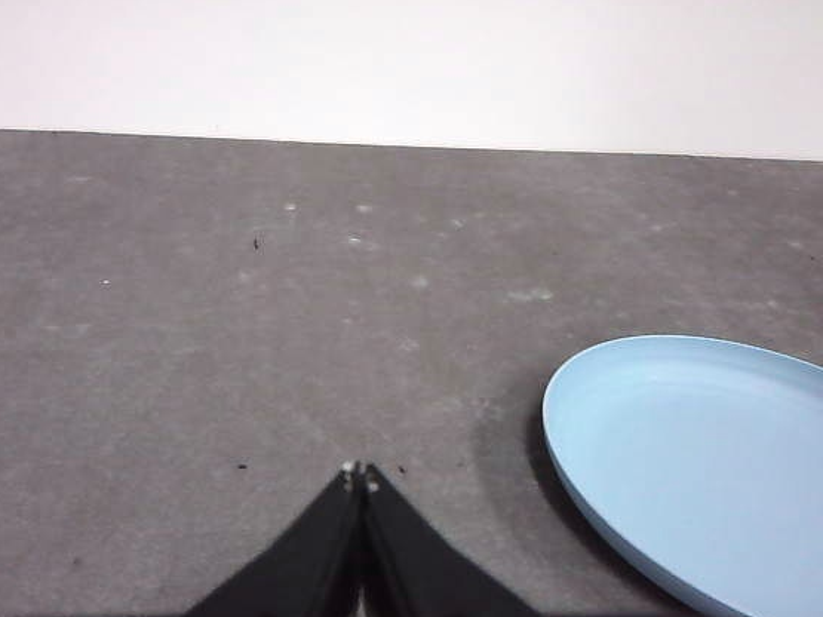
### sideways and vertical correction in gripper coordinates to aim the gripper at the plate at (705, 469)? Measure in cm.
Go 16.3 cm right and 9.2 cm down.

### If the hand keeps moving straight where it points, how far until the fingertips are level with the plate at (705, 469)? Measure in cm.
16.5 cm from the fingertips.

